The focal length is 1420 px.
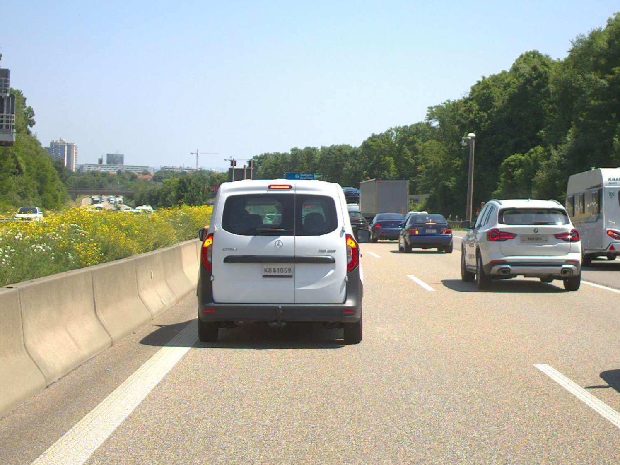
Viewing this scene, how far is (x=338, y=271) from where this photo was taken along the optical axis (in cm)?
1450

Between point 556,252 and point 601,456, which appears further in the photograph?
point 556,252

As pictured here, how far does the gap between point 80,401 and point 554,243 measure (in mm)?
15224

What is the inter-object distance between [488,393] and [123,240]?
828 cm

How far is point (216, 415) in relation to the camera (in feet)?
33.5

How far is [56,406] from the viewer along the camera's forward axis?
34.5 feet

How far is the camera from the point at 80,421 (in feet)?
32.6

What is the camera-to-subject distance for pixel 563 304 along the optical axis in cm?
2254

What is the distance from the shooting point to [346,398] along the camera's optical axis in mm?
11255

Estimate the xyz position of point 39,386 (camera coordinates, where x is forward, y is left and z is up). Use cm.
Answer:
(1093, 207, -117)

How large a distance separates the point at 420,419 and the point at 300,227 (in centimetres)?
452

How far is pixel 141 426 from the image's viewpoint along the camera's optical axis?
9.73 metres

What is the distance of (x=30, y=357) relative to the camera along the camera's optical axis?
11135mm

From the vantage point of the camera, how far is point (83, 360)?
12.8 meters

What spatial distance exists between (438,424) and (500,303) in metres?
12.5

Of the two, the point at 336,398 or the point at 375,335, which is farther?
the point at 375,335

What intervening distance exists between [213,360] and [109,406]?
3.31 metres

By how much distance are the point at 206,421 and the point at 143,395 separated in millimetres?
1491

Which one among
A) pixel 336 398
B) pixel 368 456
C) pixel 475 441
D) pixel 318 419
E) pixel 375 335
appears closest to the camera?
pixel 368 456

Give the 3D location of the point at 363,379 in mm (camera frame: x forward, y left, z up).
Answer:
(12465, -467, -1280)

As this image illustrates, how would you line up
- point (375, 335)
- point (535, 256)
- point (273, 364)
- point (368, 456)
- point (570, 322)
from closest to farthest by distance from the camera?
point (368, 456), point (273, 364), point (375, 335), point (570, 322), point (535, 256)

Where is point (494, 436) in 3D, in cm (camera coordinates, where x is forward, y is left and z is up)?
(942, -123, -135)

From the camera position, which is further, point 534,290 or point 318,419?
point 534,290
